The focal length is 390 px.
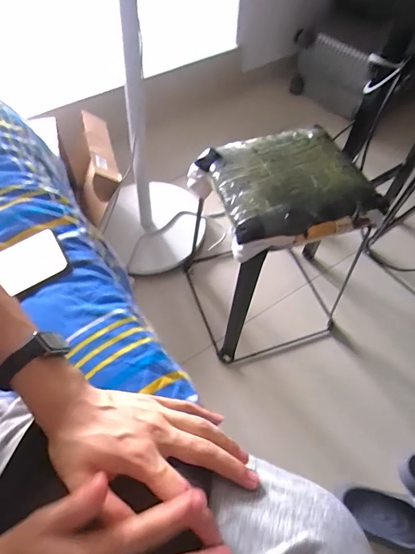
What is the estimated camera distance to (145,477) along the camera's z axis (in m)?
0.295

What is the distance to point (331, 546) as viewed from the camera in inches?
11.04

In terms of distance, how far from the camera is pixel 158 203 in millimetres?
1278

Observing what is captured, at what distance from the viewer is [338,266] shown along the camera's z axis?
1.172m

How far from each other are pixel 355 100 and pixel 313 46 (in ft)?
0.812

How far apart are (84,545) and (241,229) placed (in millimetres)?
520

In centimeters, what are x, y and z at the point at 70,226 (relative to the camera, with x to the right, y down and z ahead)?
(-20.8, -7.6, 59.1)

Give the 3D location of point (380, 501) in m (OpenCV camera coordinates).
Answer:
(0.368, 0.480, 0.833)

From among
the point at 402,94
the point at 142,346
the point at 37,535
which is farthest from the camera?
the point at 402,94

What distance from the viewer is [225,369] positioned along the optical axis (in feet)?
3.355

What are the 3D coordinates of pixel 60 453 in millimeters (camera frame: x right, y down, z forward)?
(-115, 138, 305)

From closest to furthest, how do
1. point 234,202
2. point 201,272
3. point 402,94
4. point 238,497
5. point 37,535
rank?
point 37,535 < point 238,497 < point 234,202 < point 402,94 < point 201,272

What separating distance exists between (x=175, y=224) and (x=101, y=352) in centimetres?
82.0

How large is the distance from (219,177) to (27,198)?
34.5cm

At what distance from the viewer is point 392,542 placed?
793 millimetres

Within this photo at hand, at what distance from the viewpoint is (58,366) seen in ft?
1.138

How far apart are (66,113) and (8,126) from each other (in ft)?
1.864

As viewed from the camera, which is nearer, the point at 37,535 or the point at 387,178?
the point at 37,535

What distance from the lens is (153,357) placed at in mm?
491

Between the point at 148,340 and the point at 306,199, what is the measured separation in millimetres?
405

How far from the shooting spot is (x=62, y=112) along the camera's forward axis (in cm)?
121.0

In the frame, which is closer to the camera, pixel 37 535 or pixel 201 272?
pixel 37 535
